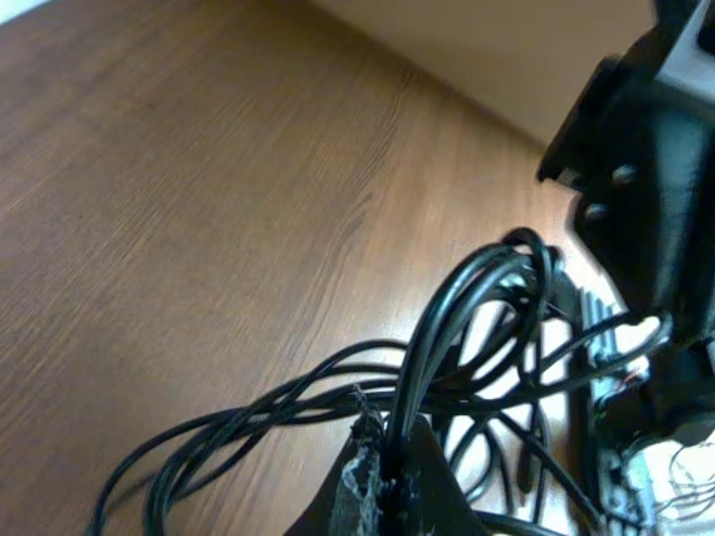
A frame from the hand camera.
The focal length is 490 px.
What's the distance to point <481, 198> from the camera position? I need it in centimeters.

70.5 cm

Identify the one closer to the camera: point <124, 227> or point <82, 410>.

point <82, 410>

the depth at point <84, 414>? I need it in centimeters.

35.9 cm

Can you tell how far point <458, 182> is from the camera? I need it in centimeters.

70.3 cm

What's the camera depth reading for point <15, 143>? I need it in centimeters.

45.7 cm

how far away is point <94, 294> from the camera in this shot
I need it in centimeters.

40.9 cm

